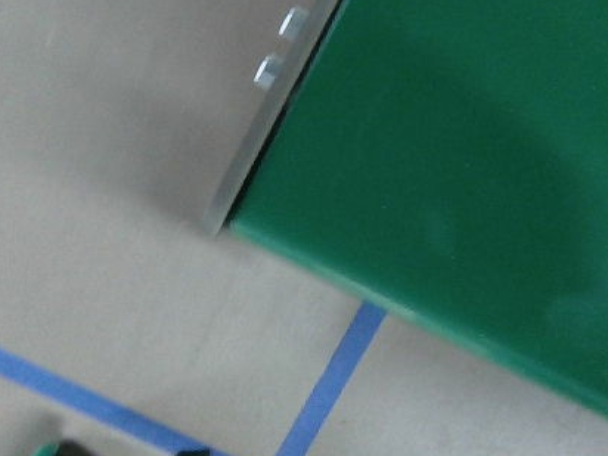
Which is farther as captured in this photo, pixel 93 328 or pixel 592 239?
pixel 93 328

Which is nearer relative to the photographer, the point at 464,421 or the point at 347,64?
the point at 347,64

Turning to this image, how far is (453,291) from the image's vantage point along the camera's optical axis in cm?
17.9

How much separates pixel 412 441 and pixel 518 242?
12.1cm

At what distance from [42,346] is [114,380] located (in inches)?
1.12

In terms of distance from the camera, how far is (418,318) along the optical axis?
0.18m

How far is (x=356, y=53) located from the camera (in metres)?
0.17

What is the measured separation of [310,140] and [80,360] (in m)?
0.14

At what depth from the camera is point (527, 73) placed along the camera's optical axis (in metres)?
0.17

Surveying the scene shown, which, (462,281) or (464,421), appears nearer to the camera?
(462,281)

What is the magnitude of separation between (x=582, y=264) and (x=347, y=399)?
0.386ft

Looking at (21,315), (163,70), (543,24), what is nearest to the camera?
(543,24)

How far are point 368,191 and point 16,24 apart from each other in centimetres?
14.2

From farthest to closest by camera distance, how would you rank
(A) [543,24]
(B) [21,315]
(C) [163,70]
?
(B) [21,315] → (C) [163,70] → (A) [543,24]

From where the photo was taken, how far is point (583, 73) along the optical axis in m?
0.17

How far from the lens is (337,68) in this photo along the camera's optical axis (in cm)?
16.7

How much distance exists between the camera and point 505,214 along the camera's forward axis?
17.4 cm

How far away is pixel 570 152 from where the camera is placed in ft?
0.56

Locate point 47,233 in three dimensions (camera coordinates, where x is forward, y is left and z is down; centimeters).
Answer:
(25.3, 9.0, 0.2)

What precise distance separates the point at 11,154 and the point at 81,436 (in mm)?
108

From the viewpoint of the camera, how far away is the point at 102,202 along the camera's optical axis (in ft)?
0.82

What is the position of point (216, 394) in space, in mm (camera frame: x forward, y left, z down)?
(264, 33, 63)

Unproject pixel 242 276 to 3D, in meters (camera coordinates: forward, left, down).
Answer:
(0.254, 0.022, 0.018)
